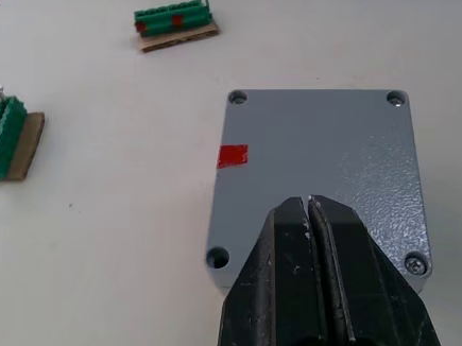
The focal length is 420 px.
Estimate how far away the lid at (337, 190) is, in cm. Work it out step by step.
Actual size ≈ 6.6 cm
Edge pixels: (213, 191), (420, 190)
Apparent size = √((420 - 213)² + (191 - 190)²) = 207 px
Depth = focal length · actual size / apparent size = 420 · 6.6 / 207 = 13.4 cm
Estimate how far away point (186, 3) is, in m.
0.259
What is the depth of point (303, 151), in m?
0.140
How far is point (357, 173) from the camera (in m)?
0.135
